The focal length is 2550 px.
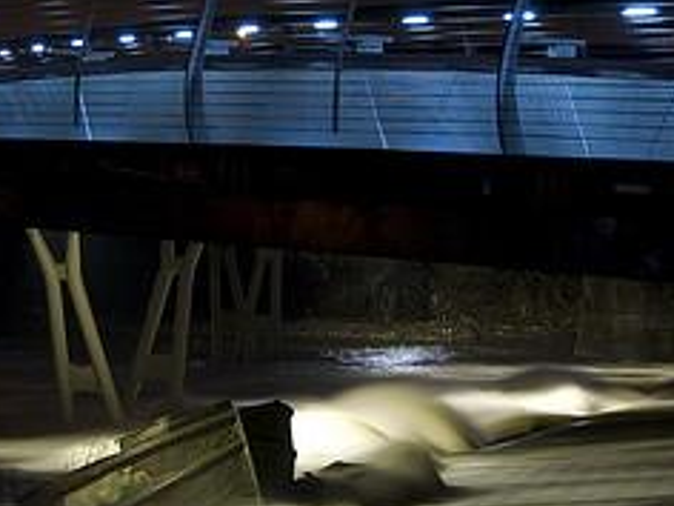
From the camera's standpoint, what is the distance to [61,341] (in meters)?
39.8

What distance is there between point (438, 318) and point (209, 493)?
49649mm

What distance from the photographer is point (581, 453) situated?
2912 cm

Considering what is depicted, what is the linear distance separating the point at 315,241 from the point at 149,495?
1208 cm

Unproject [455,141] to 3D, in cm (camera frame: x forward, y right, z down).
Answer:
(2098, 96, -90)

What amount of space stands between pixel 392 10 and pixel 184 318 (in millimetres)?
21685

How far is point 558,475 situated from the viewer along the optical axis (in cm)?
2750

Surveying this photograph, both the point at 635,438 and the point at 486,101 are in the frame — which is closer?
the point at 486,101

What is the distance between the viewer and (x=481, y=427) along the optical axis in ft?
120

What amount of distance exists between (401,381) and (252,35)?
28406 millimetres

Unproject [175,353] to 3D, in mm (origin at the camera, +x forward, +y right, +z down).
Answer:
(40082, -2538, 1570)

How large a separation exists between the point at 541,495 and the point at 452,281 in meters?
52.2

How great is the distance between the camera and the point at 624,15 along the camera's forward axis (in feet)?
54.2

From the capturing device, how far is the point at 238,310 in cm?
5512

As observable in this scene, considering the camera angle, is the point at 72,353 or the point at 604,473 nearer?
the point at 604,473

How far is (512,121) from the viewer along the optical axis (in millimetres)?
13931

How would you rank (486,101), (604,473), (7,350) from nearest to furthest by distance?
(486,101) → (604,473) → (7,350)

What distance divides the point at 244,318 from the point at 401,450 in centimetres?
2503

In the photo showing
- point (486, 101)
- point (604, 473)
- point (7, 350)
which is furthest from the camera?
point (7, 350)

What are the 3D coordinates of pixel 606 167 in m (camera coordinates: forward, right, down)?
(12.81, 1.34, -0.42)

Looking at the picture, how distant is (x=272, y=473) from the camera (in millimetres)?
26682

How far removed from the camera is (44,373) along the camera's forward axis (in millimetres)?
53580
